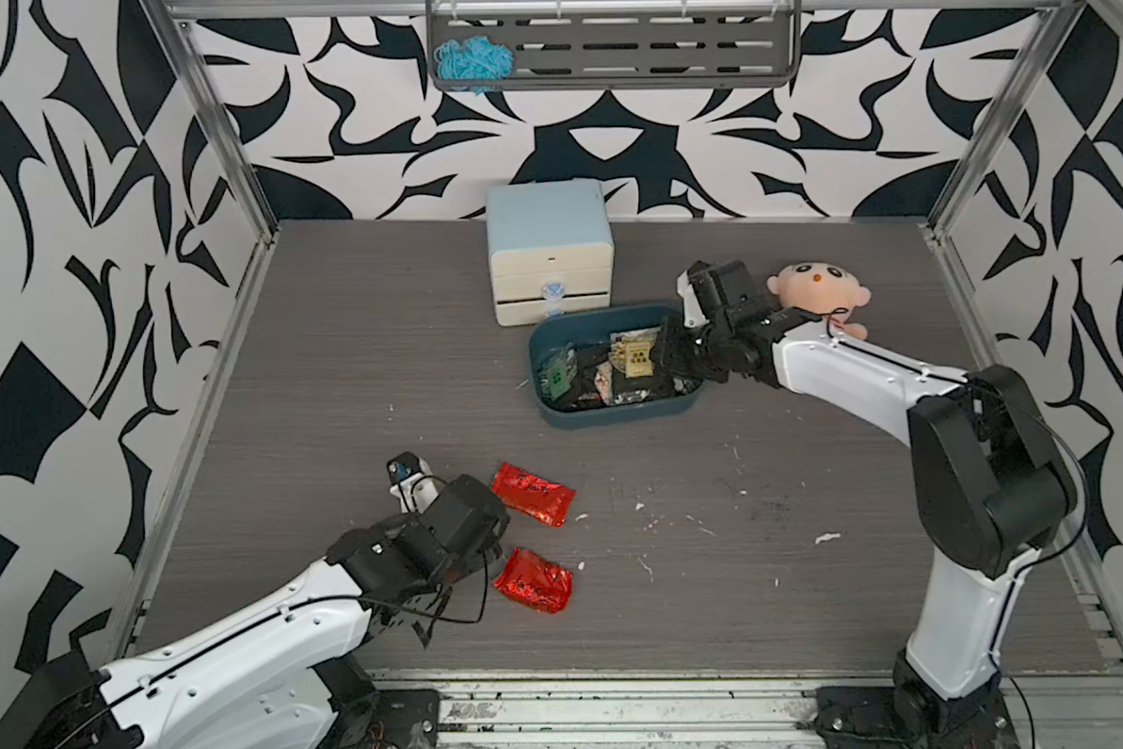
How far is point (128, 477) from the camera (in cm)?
90.6
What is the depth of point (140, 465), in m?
0.93
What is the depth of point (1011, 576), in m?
0.54
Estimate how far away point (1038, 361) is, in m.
1.02
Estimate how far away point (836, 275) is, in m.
1.04
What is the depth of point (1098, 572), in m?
0.91
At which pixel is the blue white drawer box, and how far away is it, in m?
(553, 247), 0.984 m
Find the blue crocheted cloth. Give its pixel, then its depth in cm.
(476, 61), 92.5 cm
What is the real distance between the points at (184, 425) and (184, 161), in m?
0.38
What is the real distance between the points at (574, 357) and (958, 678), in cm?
55.5
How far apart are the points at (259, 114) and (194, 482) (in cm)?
55.1
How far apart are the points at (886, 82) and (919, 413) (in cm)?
71.2
